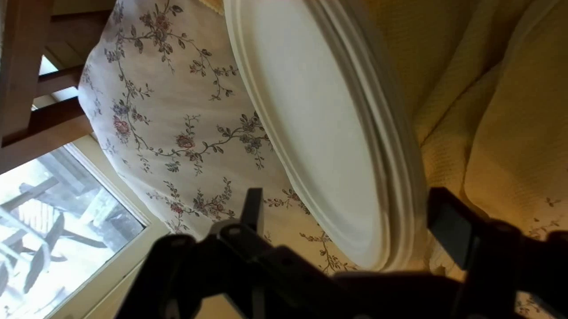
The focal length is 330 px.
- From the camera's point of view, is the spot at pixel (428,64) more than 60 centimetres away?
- no
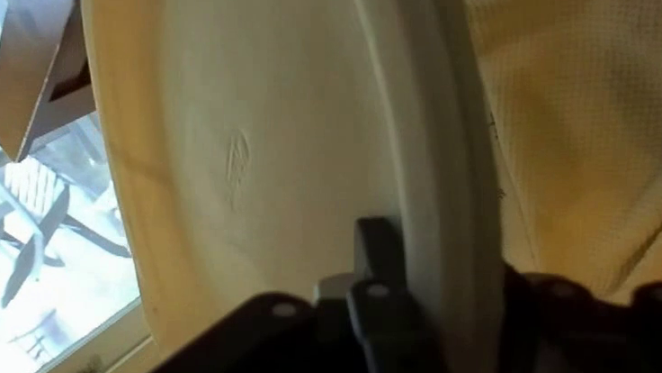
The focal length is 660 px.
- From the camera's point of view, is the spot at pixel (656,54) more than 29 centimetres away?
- yes
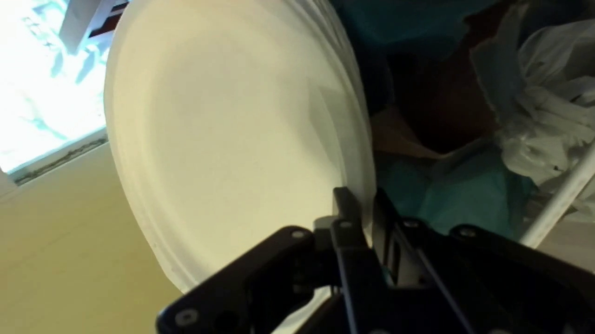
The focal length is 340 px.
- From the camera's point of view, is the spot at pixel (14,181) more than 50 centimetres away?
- yes
